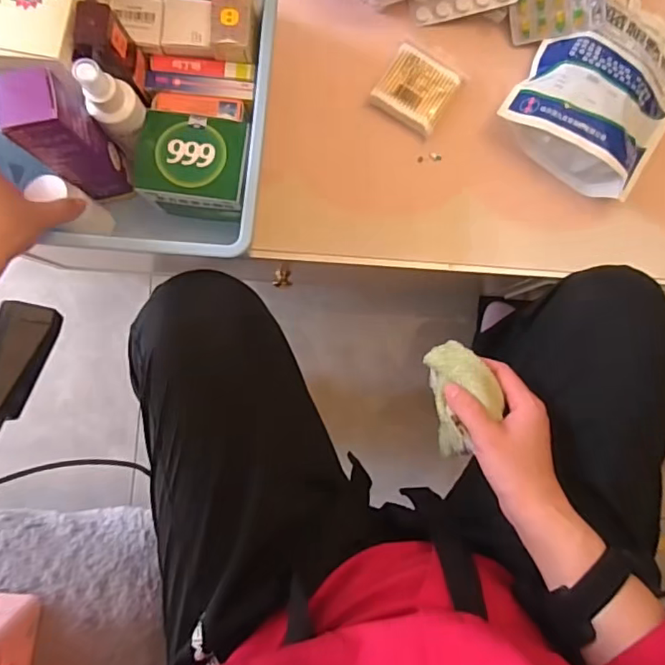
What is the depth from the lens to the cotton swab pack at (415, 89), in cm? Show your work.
Edge pixels: (384, 73), (444, 110)
Real span across the line of sight ≈ 7.8 cm
Apparent span = √((444 - 384)² + (110 - 73)²) = 70 px
Focal length ≈ 540 px
Depth = focal length × real span / apparent span = 540 × 7.8 / 70 = 60.2 cm
